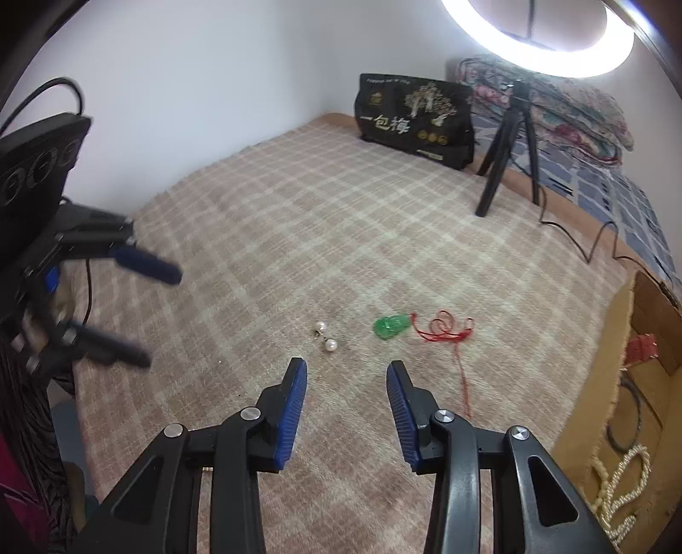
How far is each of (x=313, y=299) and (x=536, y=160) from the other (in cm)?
36.0

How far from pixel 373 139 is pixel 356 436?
504mm

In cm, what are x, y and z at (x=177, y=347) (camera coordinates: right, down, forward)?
(-15.3, 4.8, 20.4)

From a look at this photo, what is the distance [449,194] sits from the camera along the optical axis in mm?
322

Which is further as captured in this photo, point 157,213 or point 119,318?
point 157,213

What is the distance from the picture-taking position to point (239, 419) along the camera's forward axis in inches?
2.84

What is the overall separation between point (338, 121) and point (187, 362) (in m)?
0.621

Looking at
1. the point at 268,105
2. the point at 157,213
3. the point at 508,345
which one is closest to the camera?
the point at 508,345

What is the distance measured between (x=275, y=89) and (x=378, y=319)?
57.7 cm

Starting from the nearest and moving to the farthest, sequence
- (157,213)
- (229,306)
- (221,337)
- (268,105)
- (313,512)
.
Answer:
(313,512), (221,337), (229,306), (157,213), (268,105)

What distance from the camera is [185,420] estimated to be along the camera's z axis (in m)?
0.162

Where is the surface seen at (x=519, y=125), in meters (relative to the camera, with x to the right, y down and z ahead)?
(0.226, -0.219, 0.224)

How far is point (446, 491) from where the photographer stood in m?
0.045

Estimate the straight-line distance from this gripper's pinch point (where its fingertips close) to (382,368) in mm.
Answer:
61

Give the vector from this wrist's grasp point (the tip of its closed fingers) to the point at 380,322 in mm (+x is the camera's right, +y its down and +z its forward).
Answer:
(28, -15, 76)

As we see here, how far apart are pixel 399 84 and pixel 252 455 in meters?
0.524

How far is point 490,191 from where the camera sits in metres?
0.284

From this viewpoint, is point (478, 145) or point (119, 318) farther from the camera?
point (478, 145)

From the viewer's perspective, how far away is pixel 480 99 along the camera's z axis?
2.333 feet

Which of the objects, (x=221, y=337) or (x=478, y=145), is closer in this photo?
(x=221, y=337)

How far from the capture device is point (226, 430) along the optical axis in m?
0.067

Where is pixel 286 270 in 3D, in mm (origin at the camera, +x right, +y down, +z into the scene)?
(-55, -24, 249)

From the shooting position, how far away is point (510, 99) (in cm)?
21.2

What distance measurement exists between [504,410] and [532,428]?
3.0cm

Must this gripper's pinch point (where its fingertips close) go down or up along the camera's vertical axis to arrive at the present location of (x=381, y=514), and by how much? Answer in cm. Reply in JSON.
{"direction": "down", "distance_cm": 9.7}

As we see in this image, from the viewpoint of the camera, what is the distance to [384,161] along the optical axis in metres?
0.396

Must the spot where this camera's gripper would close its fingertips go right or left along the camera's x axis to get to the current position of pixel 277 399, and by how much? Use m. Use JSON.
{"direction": "left", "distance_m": 0.024}
